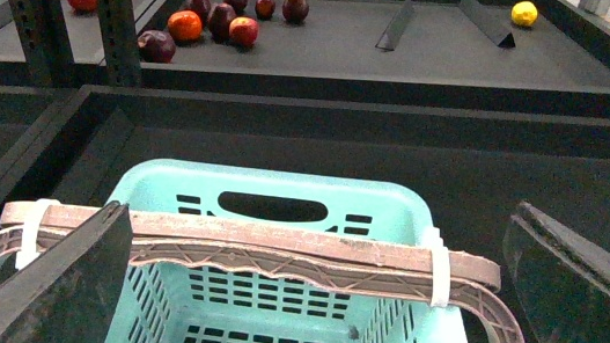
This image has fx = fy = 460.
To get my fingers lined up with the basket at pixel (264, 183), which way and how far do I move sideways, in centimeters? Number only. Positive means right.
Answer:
-1.8
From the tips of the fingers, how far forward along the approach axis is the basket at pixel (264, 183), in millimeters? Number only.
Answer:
277
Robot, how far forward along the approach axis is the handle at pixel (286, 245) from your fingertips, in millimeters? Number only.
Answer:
89
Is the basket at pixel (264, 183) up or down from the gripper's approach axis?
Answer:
down
